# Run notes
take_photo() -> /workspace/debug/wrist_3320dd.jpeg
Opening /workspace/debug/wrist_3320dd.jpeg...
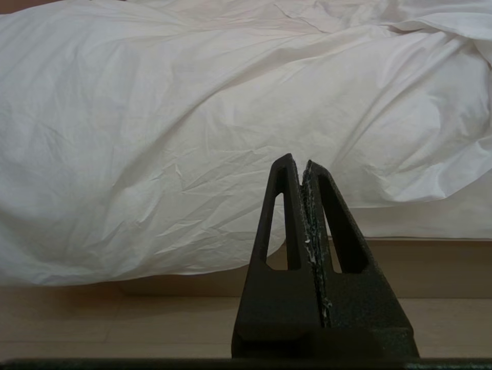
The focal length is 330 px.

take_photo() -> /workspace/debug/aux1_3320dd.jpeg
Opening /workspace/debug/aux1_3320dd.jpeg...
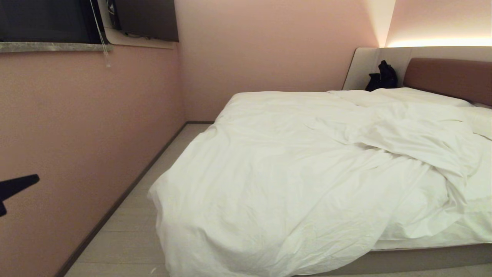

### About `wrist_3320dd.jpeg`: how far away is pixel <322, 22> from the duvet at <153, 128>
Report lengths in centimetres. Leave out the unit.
59.9

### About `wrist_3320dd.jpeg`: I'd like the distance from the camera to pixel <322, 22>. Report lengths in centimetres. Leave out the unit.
84.7

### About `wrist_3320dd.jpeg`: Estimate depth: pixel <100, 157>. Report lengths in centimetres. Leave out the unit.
50.1

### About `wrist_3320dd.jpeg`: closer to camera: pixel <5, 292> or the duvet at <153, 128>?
duvet at <153, 128>

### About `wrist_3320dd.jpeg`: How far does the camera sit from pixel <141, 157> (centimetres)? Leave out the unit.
49.2

